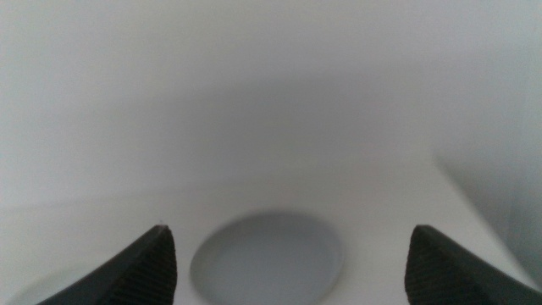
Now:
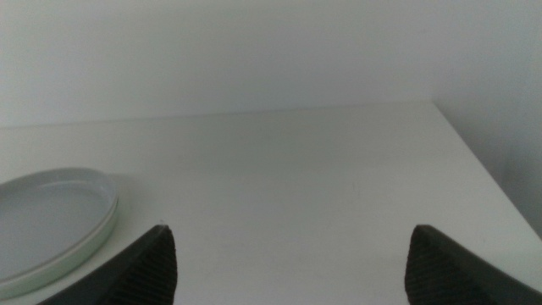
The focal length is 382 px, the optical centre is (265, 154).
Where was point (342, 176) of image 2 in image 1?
[352, 251]
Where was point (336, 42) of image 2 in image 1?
[335, 112]
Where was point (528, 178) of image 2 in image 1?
[532, 230]
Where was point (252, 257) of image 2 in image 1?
out of view
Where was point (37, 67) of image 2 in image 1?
[55, 151]
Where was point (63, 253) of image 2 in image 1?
out of view
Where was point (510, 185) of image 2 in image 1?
[516, 234]
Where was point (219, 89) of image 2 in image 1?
[227, 160]
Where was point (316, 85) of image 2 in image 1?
[319, 152]
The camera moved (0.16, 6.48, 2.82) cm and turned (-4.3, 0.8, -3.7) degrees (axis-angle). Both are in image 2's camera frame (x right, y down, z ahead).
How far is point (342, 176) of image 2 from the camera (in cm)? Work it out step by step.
Same point in image 1: (352, 251)
Lens distortion: small
With the camera's turn undone = (352, 251) rotated by (4.3, -0.8, 3.7) degrees = (340, 226)
Shift in y = 226 - 176 = 50 px
Pixels from centre = 226 - 154 = 72 px
Depth = (focal length × move down - pixels from centre × move ahead) / shift = (382 × 6.48 - 72 × 2.82) / 50 = (2475.36 - 203.04) / 50 = 2272.32 / 50 = 45.4 cm
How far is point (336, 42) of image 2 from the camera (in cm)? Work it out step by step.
Same point in image 1: (335, 112)
Lens distortion: small
With the camera's turn undone = (335, 112) rotated by (4.3, -0.8, 3.7) degrees = (334, 87)
Shift in y = 87 - 42 = 45 px
Pixels from centre = 87 - 154 = -67 px
Depth = (focal length × move down - pixels from centre × move ahead) / shift = (382 × 6.48 - (-67) × 2.82) / 45 = (2475.36 - (-188.94)) / 45 = 2664.3 / 45 = 59.2 cm
